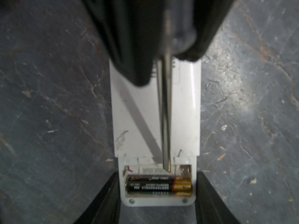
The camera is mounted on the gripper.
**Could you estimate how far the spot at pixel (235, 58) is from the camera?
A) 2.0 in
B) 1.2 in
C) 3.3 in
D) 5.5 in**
C) 3.3 in

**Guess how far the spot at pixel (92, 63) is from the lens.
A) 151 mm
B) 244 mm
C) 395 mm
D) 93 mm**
D) 93 mm

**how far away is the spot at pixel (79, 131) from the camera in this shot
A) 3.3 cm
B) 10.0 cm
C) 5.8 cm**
B) 10.0 cm

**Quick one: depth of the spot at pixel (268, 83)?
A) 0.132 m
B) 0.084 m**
B) 0.084 m

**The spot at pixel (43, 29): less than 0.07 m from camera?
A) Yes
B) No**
B) No

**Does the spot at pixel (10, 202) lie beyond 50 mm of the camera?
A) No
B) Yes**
B) Yes

